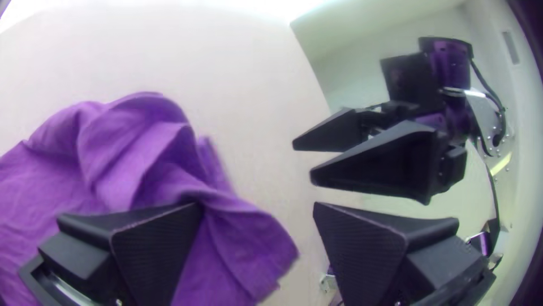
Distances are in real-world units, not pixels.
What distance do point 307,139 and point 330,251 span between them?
12.3 centimetres

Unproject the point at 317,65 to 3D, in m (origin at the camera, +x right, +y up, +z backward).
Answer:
(0.556, 0.848, -1.616)

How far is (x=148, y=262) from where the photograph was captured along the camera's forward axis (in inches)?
2.13

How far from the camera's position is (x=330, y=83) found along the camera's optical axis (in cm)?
161.7

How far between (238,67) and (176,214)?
0.291 metres

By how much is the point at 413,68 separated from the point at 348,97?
1645 millimetres

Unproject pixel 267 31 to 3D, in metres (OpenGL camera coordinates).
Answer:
(0.023, 0.299, -0.398)

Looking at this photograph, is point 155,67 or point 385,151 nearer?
point 385,151

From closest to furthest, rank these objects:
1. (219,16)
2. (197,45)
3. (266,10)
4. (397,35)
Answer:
(197,45)
(219,16)
(266,10)
(397,35)

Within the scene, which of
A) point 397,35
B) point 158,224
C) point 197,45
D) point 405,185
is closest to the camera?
point 158,224

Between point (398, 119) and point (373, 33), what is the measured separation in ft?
5.412

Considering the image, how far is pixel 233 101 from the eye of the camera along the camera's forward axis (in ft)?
0.937

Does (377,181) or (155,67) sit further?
(155,67)

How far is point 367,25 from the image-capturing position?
1.055m

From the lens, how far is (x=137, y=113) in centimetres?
14.5

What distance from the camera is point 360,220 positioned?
0.219 feet

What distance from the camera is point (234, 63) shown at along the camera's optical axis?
30.3 cm

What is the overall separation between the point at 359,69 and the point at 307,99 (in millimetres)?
1356

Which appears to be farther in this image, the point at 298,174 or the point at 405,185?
the point at 298,174

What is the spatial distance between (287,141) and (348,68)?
1.518 metres

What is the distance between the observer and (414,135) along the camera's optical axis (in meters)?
0.090

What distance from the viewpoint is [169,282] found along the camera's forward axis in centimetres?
6.7

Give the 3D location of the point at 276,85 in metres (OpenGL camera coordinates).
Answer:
(0.037, 0.140, -0.367)
